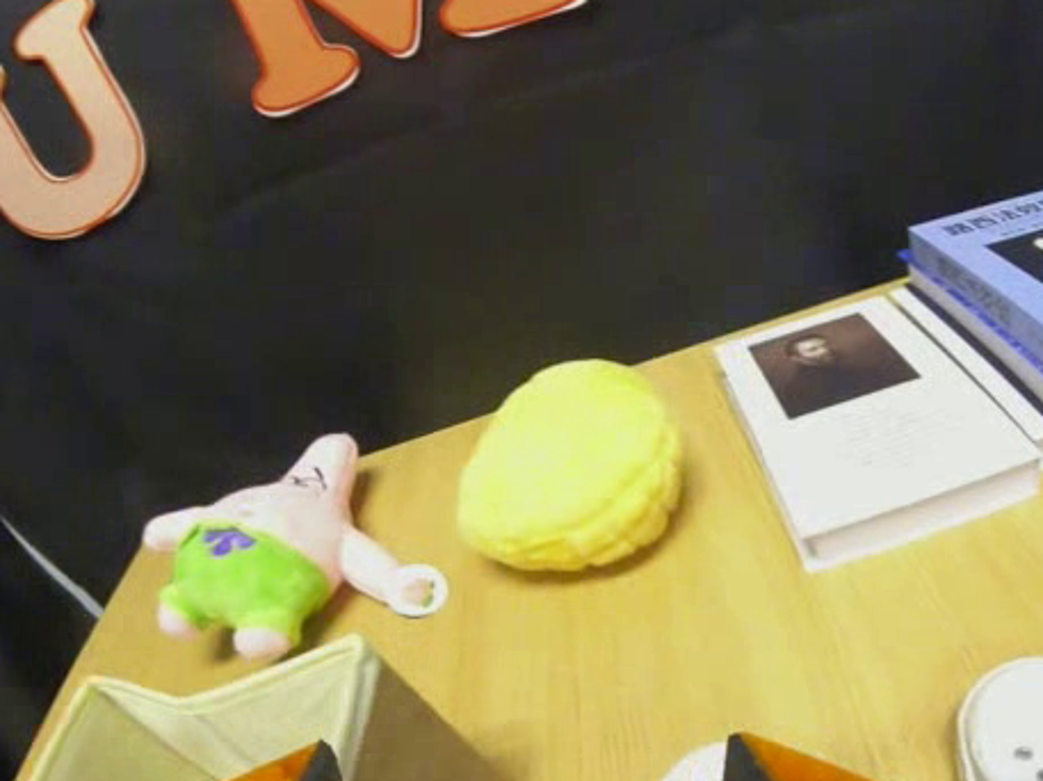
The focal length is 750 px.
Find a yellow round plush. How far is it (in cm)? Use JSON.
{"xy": [571, 467], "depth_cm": 46.1}
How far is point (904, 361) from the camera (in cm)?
52.6
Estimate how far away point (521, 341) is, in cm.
84.4
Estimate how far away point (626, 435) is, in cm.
47.1
